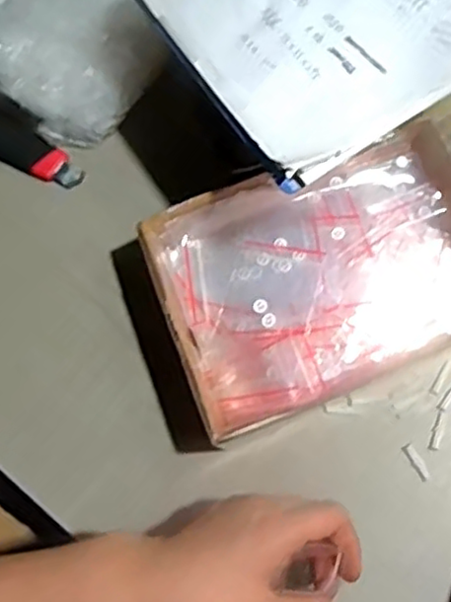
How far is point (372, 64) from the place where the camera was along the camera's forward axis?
0.419 meters

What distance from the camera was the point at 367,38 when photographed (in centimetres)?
42.5

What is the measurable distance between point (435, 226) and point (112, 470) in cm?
31.4

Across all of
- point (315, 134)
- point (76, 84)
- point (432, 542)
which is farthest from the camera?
point (76, 84)

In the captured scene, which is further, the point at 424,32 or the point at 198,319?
the point at 198,319

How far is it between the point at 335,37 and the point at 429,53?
66 mm

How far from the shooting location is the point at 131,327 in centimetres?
55.8

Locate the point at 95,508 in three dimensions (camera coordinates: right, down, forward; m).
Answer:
(-0.091, 0.150, 0.532)

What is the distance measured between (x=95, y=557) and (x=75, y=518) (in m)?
0.120

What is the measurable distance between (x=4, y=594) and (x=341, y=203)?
0.336 m

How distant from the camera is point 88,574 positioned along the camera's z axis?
1.351 ft

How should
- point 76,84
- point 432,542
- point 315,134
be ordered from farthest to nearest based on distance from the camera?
point 76,84 > point 432,542 > point 315,134

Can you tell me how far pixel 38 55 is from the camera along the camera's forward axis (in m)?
0.562

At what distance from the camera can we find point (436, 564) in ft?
1.593

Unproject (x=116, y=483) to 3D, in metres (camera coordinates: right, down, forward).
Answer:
(-0.076, 0.133, 0.534)

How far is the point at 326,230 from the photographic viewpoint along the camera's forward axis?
51.0 centimetres

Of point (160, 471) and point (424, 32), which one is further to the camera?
point (160, 471)

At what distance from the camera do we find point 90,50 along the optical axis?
55.0 cm

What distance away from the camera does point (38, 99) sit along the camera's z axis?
57.5 centimetres

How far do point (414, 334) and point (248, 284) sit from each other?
5.26 inches

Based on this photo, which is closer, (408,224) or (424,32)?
(424,32)

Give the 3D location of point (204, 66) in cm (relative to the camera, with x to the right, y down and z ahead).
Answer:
(-1.3, -15.9, 43.9)

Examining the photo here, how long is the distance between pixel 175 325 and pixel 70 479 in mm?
155
